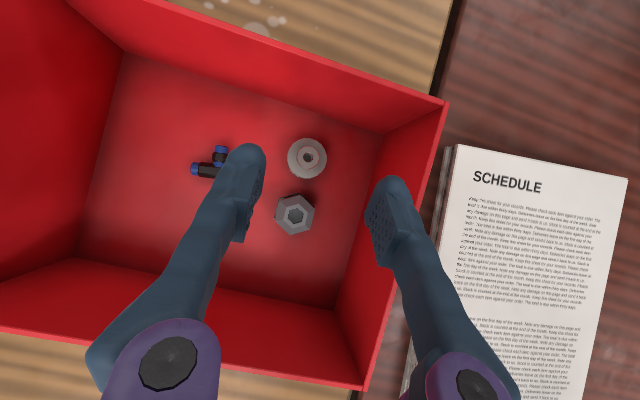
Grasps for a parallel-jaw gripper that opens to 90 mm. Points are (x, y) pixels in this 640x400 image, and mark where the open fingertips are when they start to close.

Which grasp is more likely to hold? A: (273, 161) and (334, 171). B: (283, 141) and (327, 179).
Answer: A

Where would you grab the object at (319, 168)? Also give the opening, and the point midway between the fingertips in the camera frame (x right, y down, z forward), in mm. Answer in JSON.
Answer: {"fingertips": [[276, 158], [333, 162]], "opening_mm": 57, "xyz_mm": [-14, -39, 267]}

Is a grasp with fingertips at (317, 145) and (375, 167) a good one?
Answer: No

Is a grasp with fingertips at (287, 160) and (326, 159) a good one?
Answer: Yes

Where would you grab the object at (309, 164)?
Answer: [[277, 143], [336, 171]]

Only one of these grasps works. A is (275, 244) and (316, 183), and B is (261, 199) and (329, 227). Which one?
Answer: A

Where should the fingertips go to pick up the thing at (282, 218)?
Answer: [[269, 238], [317, 186]]

